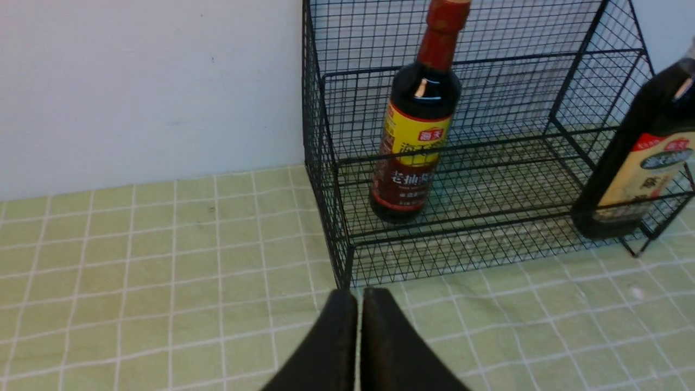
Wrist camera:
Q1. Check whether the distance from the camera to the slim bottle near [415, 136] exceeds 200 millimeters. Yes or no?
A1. Yes.

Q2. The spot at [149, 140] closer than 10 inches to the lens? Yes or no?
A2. No.

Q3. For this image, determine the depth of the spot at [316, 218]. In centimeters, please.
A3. About 57.8 centimeters.

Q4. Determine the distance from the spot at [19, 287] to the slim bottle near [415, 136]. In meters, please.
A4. About 0.413 meters.

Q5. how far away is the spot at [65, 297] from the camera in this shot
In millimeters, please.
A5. About 483 millimeters.

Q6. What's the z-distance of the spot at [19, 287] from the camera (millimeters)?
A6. About 486 millimeters.

